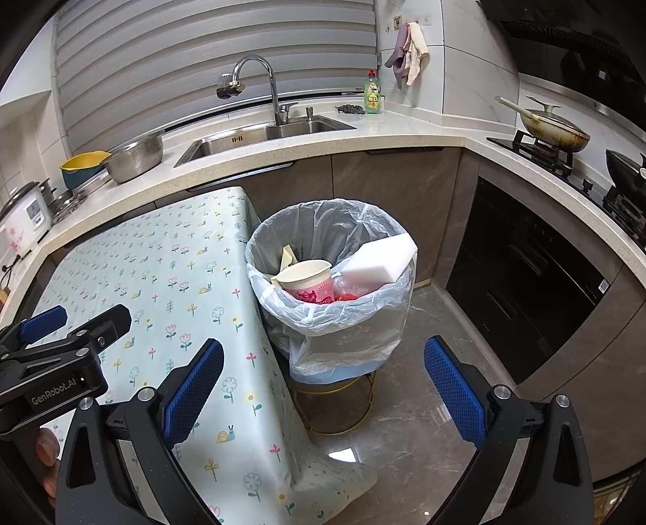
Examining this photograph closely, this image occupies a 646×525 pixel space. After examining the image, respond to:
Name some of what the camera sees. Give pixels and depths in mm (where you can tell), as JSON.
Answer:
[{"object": "low gold wire stand", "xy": [339, 404]}, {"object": "white sponge block", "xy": [380, 261], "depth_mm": 320}, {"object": "lined bin", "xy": [331, 283], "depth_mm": 363}, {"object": "paper cup", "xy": [309, 279], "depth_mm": 340}, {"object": "yellowish scrap", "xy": [289, 257], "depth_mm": 454}]

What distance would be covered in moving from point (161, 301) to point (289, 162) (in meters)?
0.47

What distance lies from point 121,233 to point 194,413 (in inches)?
25.45

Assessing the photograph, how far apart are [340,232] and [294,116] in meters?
0.81

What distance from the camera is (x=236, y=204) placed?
0.49 meters

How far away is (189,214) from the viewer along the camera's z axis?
0.48 meters

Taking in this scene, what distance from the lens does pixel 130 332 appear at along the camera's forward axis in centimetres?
26.0

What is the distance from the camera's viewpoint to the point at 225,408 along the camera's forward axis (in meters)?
0.20

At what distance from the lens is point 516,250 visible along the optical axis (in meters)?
0.65

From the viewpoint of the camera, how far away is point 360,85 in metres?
1.02

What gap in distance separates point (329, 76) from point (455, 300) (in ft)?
4.09

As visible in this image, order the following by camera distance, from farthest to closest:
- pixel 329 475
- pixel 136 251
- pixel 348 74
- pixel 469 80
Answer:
pixel 348 74 > pixel 469 80 > pixel 136 251 > pixel 329 475

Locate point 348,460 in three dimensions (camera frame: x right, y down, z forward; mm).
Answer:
(84, 665, 695)

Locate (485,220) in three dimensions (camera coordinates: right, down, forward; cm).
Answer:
(58.3, -18.7, 76.1)

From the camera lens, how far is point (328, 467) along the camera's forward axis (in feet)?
1.04

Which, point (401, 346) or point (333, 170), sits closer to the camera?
point (333, 170)

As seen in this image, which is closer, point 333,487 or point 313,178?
point 333,487

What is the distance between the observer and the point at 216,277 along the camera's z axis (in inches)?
12.87
